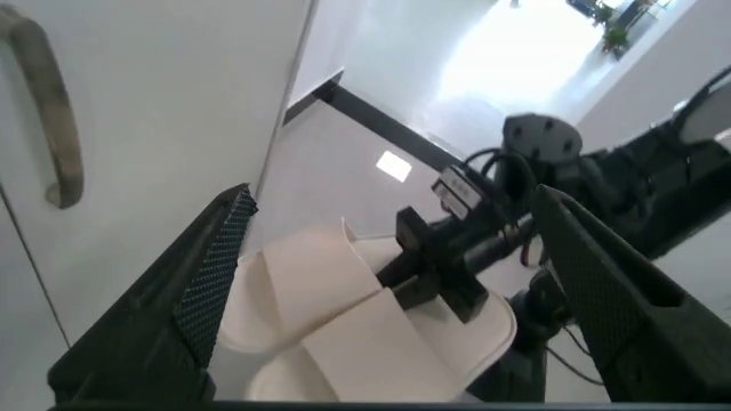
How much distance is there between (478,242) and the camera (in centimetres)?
30.5

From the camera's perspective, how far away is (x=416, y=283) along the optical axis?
32.9 centimetres

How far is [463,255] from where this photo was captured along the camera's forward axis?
305mm

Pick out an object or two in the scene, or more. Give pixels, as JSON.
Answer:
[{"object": "small white tag", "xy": [454, 187]}, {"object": "floor", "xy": [491, 69]}]
